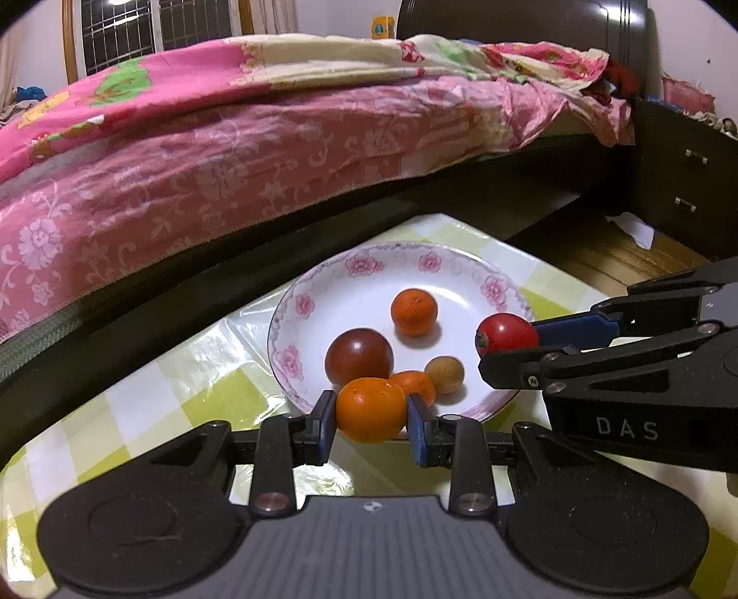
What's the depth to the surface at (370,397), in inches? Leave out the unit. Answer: 5.2
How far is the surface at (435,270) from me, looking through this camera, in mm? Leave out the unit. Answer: 283
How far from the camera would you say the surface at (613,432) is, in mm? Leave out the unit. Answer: 75
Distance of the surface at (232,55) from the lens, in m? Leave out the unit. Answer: 0.259
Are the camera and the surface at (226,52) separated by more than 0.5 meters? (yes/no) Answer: No.
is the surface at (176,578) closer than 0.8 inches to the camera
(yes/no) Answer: No.
